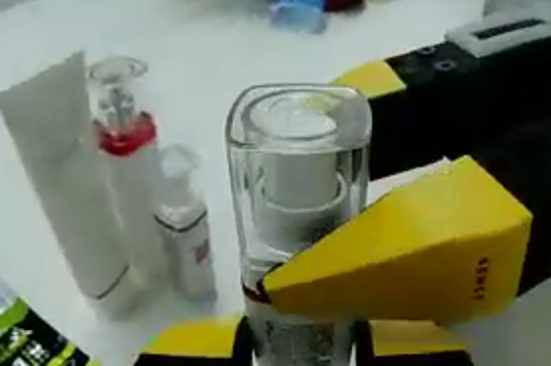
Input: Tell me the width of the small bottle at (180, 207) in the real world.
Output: 3.0 centimetres
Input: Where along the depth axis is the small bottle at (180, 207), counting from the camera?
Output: 24.1 centimetres
